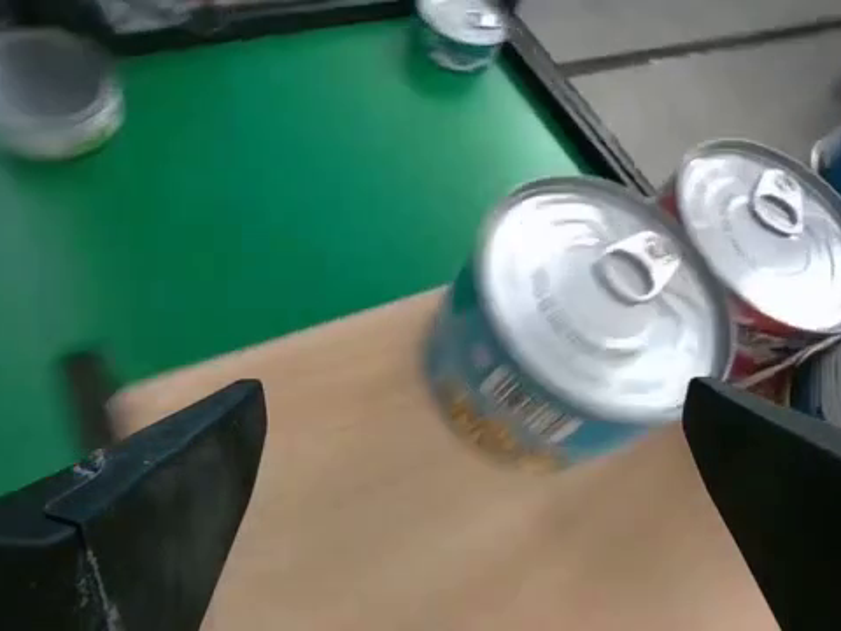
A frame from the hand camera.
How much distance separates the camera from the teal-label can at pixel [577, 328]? 6.4 in.
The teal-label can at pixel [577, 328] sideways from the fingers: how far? Right 1.2 in.
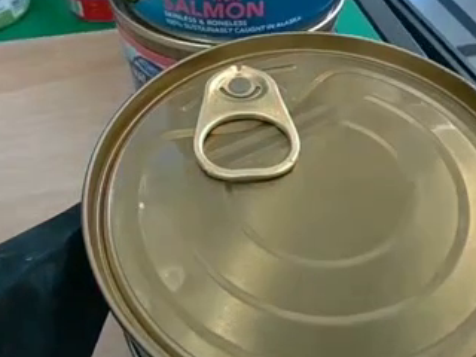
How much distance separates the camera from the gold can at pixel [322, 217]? 3.3 in.
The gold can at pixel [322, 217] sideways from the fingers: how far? Left 0.1 in.
